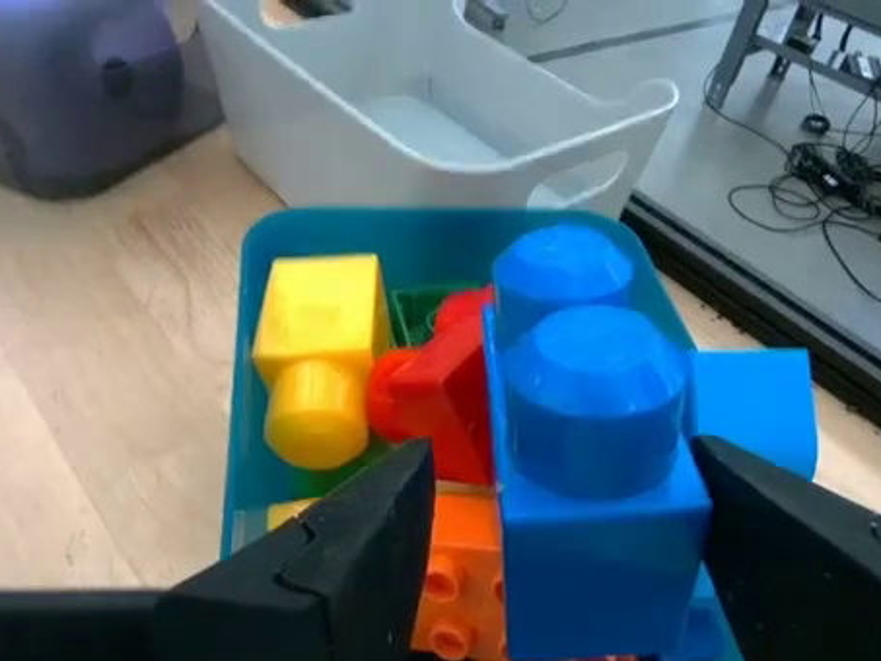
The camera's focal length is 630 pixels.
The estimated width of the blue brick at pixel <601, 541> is three centimetres.
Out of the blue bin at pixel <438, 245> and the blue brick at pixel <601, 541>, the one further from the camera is the blue bin.
